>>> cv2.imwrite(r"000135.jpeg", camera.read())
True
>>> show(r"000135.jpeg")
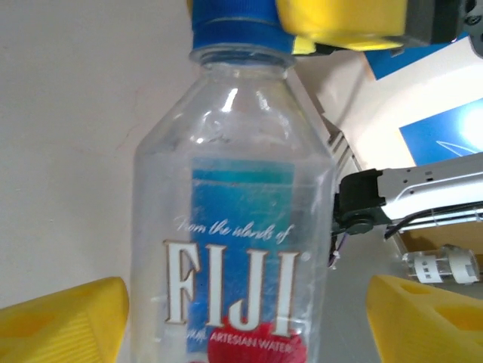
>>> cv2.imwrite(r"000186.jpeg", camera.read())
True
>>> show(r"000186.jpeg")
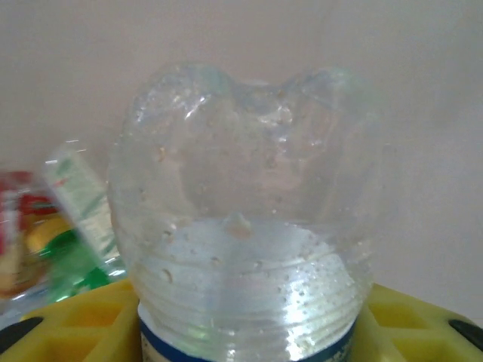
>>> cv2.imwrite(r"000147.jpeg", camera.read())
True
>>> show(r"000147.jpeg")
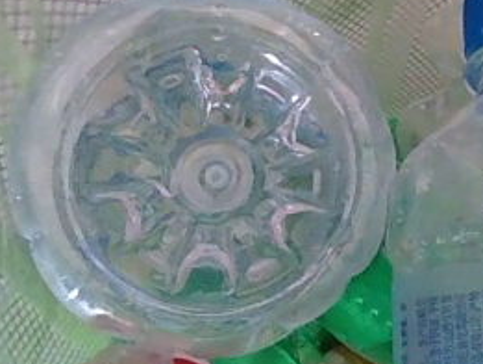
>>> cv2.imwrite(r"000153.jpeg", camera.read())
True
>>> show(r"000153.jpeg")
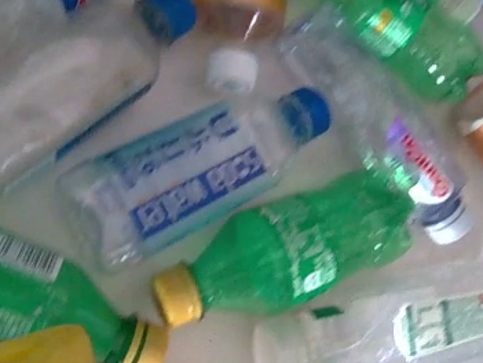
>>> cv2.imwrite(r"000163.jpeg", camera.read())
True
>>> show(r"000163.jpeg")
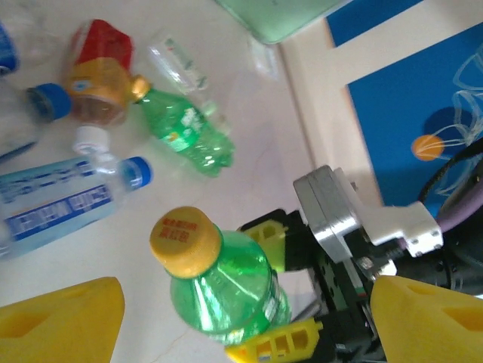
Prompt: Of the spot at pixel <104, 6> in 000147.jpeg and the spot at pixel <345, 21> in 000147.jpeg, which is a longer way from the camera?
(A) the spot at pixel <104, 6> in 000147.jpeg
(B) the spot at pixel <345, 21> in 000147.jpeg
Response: B

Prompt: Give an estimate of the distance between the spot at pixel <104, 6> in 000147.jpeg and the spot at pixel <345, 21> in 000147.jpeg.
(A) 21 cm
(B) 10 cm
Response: B

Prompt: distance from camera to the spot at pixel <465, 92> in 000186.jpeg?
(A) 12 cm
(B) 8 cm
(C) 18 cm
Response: C

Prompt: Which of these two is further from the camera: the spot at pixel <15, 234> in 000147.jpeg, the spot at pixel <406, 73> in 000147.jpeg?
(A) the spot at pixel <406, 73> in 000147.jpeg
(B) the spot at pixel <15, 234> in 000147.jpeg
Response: A

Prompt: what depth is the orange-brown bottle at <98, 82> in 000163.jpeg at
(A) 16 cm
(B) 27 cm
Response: B

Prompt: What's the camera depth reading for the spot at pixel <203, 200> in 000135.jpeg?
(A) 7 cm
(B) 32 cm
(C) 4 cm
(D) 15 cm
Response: A

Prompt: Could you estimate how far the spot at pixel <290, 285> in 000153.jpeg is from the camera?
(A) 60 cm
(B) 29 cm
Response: B

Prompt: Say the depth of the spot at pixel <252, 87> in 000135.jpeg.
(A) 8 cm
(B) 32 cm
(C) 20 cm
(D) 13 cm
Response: A

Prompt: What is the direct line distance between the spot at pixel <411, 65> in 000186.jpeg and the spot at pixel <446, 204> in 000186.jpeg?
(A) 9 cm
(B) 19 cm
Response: A

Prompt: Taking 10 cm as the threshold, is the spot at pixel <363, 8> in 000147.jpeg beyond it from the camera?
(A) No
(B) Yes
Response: B

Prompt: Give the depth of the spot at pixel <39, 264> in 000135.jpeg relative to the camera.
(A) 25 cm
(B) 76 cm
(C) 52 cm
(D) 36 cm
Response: A

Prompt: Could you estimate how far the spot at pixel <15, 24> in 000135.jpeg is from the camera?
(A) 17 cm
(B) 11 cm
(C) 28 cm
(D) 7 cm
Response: C

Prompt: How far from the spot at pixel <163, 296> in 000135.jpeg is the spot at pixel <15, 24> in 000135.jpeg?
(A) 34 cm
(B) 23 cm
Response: A

